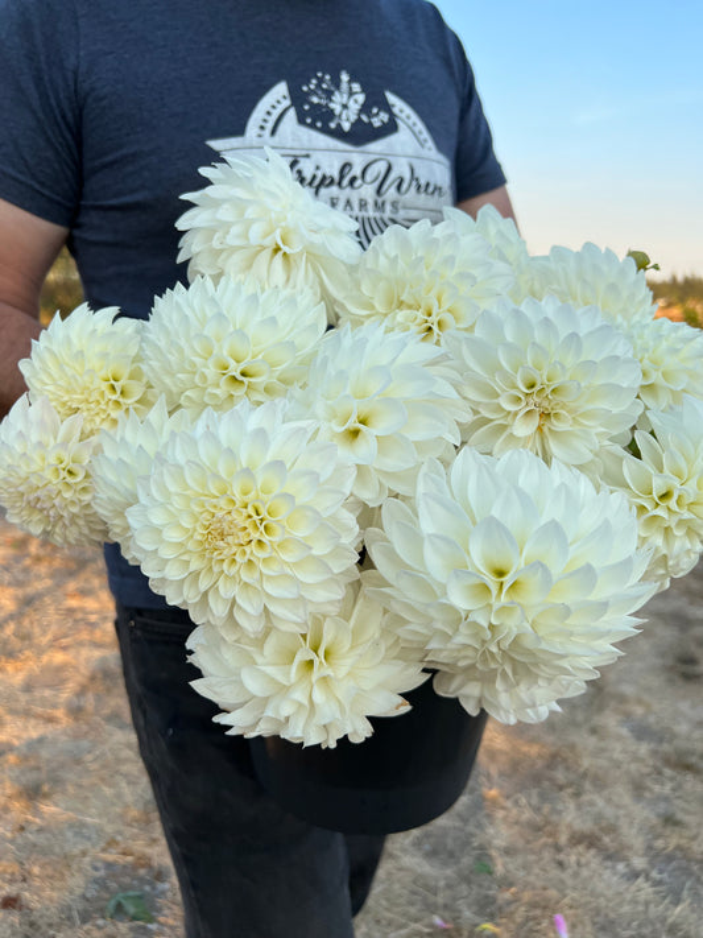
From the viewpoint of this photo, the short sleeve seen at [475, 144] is 175.9 cm away.
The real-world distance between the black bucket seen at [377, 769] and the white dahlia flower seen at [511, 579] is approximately 30.4 cm.
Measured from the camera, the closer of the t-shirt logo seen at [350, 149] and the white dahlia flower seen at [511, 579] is the white dahlia flower.
